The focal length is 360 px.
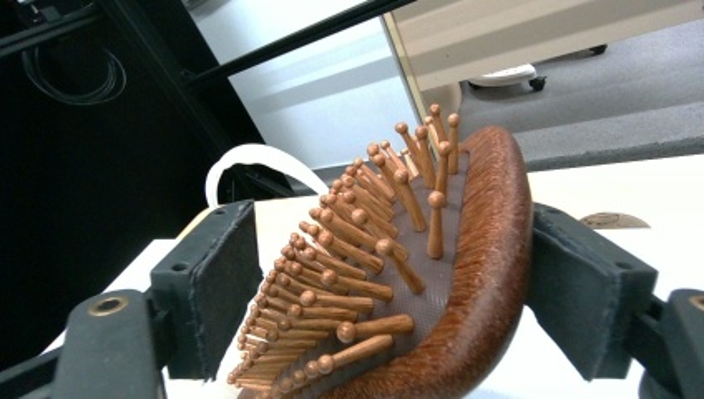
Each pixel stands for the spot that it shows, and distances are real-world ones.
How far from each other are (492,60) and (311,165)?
0.90 metres

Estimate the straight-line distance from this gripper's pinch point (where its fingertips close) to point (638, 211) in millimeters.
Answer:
245

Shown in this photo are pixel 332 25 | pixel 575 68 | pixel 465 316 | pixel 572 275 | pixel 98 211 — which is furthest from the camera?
pixel 575 68

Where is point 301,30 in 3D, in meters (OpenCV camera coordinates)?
(-0.136, -0.463, 0.990)

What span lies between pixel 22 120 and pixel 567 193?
1.41 m

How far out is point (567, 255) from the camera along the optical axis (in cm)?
7.4

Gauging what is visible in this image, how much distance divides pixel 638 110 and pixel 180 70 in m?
1.62

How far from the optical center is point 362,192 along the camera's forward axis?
0.08 metres

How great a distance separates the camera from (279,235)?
1.330 feet

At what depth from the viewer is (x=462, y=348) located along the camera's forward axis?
4.8 centimetres

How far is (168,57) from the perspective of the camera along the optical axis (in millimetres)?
1263

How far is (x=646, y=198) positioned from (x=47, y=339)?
4.874 feet

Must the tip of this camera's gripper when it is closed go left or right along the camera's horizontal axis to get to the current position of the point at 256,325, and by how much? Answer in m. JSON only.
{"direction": "left", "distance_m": 0.031}

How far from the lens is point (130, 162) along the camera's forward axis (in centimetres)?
129.8

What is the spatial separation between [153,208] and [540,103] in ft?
5.30

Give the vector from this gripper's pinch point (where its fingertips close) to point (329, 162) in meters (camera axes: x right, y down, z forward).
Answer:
(-0.108, -0.179, 1.563)

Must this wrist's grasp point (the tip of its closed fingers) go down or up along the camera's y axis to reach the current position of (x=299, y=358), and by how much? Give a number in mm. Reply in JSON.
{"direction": "down", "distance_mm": 27}

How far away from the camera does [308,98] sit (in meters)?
1.49

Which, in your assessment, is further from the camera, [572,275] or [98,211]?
[98,211]

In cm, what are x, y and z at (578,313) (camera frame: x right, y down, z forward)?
(4.6, 2.3, 7.3)

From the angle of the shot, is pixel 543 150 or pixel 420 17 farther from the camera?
pixel 543 150

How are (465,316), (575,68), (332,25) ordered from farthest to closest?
(575,68) > (332,25) > (465,316)

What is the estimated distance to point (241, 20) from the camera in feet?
4.44

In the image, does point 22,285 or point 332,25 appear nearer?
point 332,25

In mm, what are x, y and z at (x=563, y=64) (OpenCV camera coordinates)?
(991, -630, 1668)

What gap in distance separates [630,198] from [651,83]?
4.683 ft

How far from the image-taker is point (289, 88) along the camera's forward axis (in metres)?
1.49
